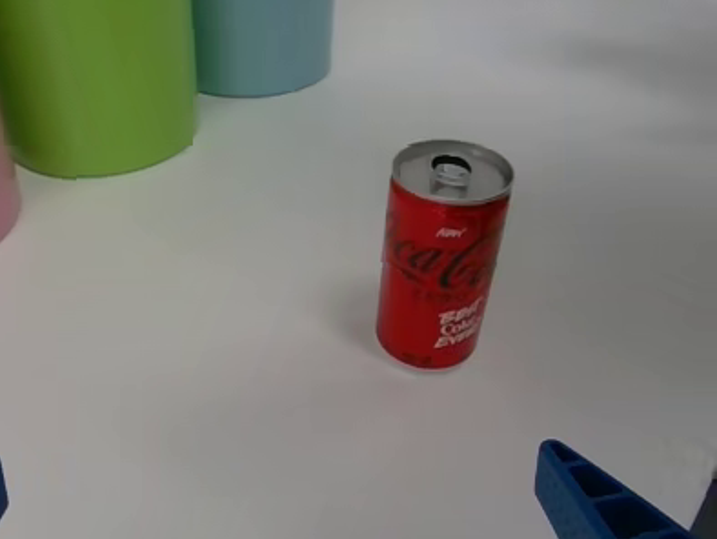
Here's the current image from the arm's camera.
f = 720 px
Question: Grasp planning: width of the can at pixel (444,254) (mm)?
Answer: 51mm.

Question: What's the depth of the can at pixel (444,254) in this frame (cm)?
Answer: 30.6cm.

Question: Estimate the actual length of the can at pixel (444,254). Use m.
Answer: 0.109m.

